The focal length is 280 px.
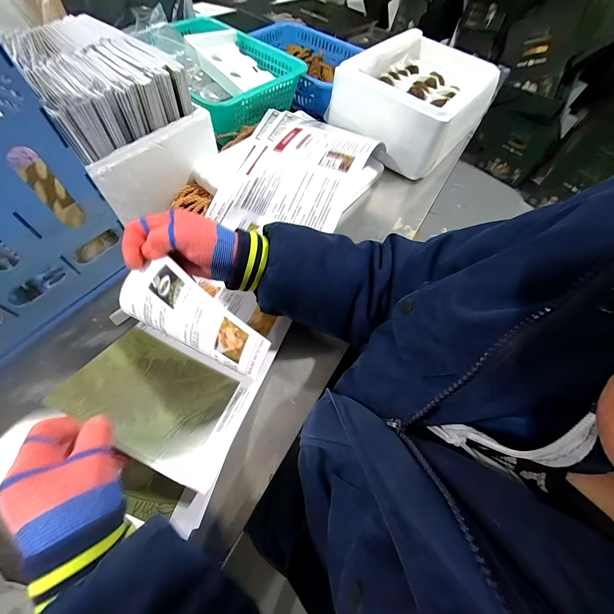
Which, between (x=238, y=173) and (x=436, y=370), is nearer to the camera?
(x=436, y=370)

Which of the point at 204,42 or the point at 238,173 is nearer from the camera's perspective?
the point at 238,173

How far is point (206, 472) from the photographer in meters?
0.279

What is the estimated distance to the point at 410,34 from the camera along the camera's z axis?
0.591m

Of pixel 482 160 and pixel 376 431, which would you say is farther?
pixel 482 160

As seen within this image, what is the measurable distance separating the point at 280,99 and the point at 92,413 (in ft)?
2.130

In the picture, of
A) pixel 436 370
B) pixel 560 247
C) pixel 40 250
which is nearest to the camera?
pixel 560 247

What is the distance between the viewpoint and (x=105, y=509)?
199mm

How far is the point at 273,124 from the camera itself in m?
0.538

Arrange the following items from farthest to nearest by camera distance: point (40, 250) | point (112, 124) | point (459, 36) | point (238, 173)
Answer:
point (459, 36) → point (238, 173) → point (112, 124) → point (40, 250)

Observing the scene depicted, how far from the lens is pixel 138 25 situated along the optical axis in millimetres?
578

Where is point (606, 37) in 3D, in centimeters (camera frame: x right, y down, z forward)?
(122.5, -110.5, 113.9)

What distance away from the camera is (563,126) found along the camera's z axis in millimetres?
1516

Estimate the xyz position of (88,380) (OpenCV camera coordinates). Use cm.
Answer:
(-21.0, 7.0, 26.6)

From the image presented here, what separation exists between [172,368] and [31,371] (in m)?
0.182

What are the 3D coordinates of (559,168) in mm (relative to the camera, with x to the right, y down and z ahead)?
(1338, -733, 1474)

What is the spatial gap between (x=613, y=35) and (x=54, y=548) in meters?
2.113

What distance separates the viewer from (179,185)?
0.469 meters

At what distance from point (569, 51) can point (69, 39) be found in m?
1.914

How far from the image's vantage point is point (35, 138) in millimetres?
262

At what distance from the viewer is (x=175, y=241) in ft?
0.860

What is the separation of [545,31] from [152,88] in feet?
5.772

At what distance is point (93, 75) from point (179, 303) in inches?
13.63
